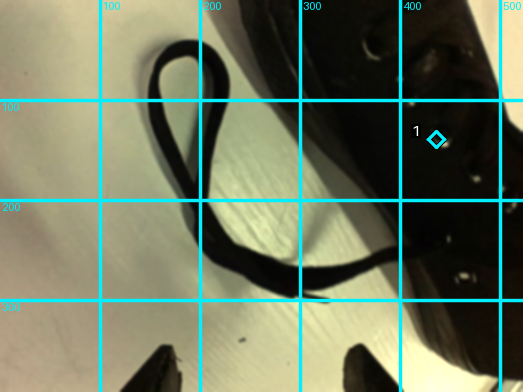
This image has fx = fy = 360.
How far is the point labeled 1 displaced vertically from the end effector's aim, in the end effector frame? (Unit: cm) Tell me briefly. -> About 6 cm up.
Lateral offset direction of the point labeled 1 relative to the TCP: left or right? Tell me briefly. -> It's right for the point labeled 1.
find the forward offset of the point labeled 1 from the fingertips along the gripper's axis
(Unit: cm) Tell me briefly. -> 3 cm from the fingertips.
